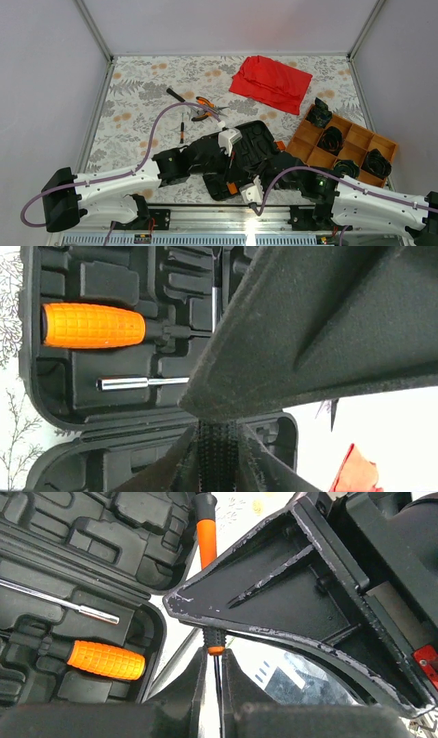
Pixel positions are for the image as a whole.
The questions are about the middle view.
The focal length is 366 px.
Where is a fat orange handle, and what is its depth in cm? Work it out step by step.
Pixel: (93, 326)
Endpoints: (44, 326), (146, 326)
Span in pixels = 146 − 44 = 102 px
Real span ≈ 6.2 cm
Distance = focal length × real span / span in pixels = 366 × 6.2 / 102 = 22.2 cm
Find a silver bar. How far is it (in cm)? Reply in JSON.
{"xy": [141, 383], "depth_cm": 24.6}
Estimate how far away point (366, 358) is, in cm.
9.1
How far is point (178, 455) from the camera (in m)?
0.104
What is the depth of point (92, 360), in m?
0.228
